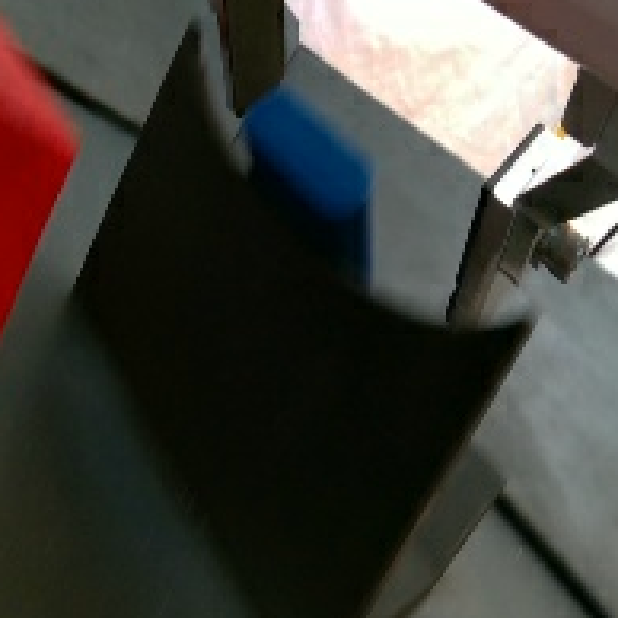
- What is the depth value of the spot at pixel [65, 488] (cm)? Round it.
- 10 cm.
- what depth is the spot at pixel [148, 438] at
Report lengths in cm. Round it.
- 14 cm.
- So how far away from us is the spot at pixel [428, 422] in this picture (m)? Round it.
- 0.10 m.
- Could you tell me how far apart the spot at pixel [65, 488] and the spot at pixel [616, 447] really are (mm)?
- 325 mm.
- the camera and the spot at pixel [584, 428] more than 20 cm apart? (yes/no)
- Yes.
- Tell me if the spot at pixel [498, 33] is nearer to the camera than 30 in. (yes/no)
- Yes.
